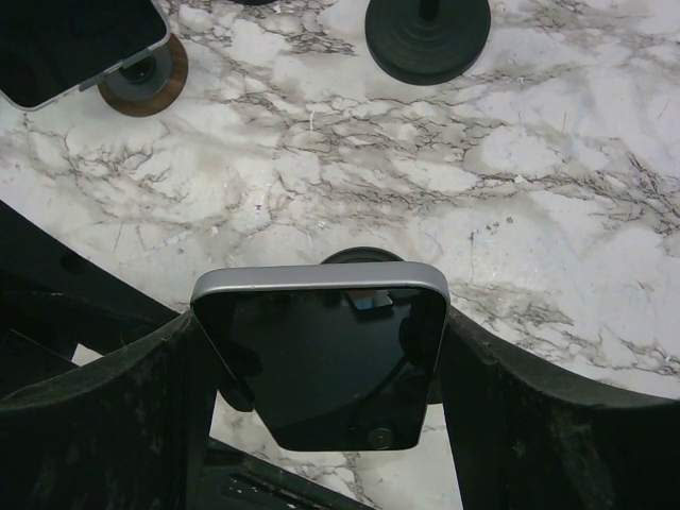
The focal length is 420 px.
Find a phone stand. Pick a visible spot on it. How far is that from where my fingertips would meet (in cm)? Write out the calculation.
Where the fingertips would meet: pixel (326, 312), depth ≈ 14.9 cm
Phone stand: pixel (142, 89), depth ≈ 39.8 cm
Ahead = object depth − fingertip depth = 39.8 − 14.9 = 24.9 cm
Right of the fingertips ≈ -18.7 cm
Down from the fingertips ≈ -18.2 cm
Total distance = √(ahead² + right² + down²) = √(24.9² + (-18.7)² + (-18.2)²) = 36.1 cm
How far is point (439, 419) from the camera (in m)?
0.354
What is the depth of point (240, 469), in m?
0.370
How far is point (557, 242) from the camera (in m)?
0.356
